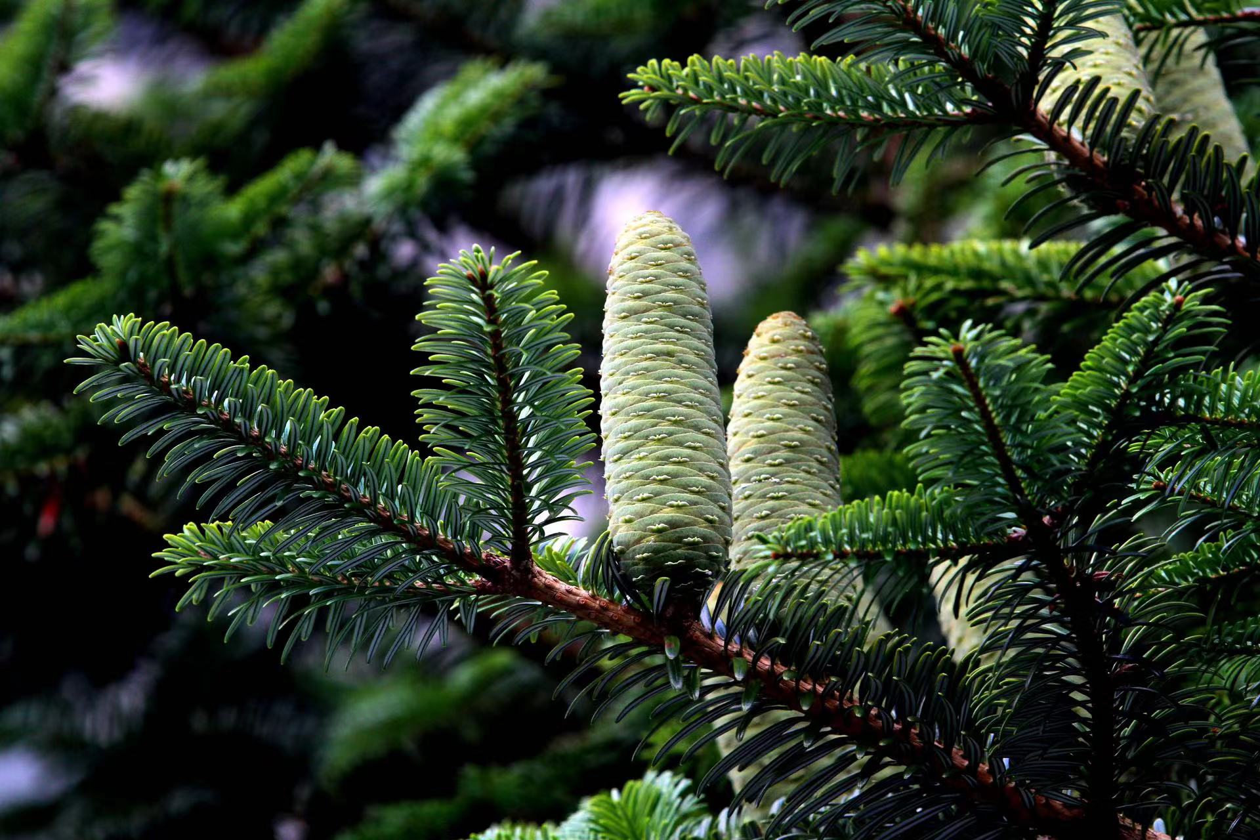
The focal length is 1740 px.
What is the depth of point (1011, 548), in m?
0.550
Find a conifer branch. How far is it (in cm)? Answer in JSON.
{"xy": [508, 422], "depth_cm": 55.3}
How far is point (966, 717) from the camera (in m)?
0.559
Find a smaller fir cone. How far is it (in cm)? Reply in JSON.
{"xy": [664, 412], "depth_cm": 57.1}
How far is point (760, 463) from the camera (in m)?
0.634
